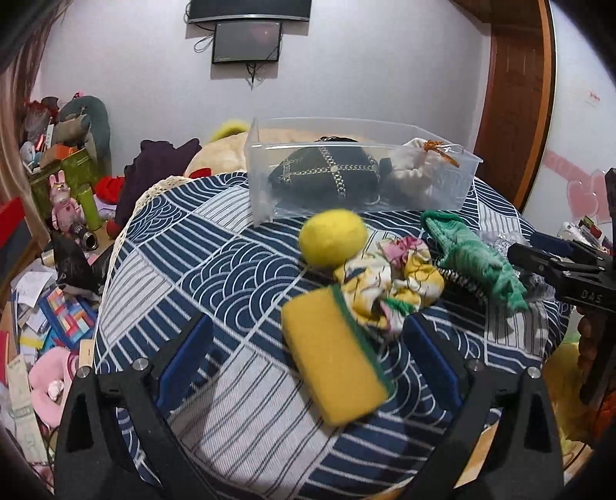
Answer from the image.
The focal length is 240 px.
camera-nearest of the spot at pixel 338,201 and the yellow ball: The yellow ball.
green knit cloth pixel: 473,262
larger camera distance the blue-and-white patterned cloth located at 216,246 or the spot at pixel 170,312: The blue-and-white patterned cloth located at 216,246.
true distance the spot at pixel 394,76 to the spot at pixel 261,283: 184.2 cm.
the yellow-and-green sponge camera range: 9.2 cm.
